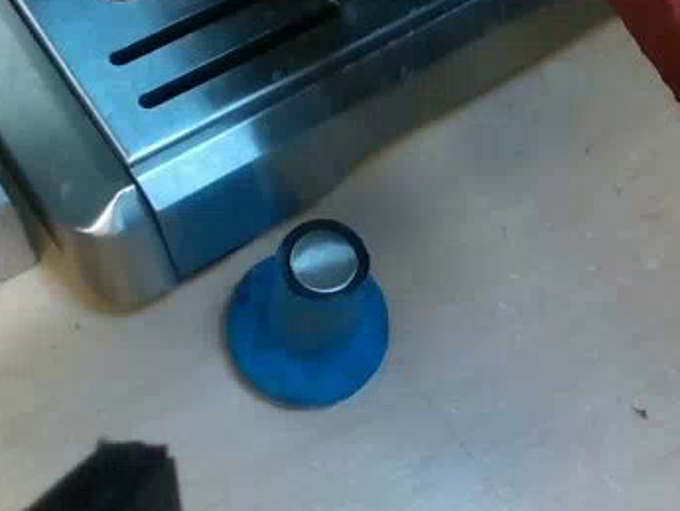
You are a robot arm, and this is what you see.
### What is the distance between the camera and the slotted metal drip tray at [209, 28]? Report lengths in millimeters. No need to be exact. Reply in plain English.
About 354 millimetres.

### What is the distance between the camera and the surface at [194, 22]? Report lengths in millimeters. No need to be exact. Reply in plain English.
About 357 millimetres.

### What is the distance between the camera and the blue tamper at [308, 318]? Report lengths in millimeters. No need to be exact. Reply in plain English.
About 328 millimetres.

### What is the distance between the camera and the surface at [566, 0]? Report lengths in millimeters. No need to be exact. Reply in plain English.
About 383 millimetres.

